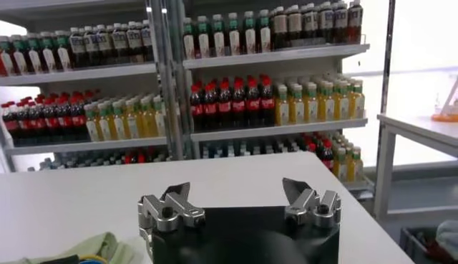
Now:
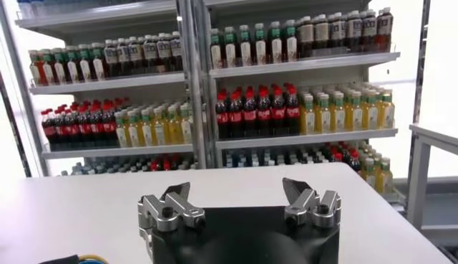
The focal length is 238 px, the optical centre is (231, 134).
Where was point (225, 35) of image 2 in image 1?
[198, 25]
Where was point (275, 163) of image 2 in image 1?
[251, 155]
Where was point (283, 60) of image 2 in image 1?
[257, 51]
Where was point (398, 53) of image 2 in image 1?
[368, 45]
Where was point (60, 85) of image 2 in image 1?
[21, 76]
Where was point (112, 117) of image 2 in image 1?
[81, 110]
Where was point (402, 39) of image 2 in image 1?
[371, 31]
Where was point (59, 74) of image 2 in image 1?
[19, 64]
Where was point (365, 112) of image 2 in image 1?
[337, 103]
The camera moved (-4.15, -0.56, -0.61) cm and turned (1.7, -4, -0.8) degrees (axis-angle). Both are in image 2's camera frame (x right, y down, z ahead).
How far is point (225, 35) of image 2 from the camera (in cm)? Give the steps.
Same point in image 1: (198, 25)
Lens distortion: small
With the camera's turn undone = (198, 25) rotated by (-1.7, 4, 0.8) degrees = (217, 34)
Parallax in x = 217 − 225 = -8 px, too small to triangulate
Depth by eye ≈ 115.4 cm
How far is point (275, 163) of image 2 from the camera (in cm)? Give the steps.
Same point in image 1: (251, 155)
Lens distortion: small
With the camera's turn undone = (251, 155) rotated by (-1.7, 4, 0.8) degrees = (268, 163)
Parallax in x = 268 − 275 = -7 px, too small to triangulate
Depth by eye ≈ 132.4 cm
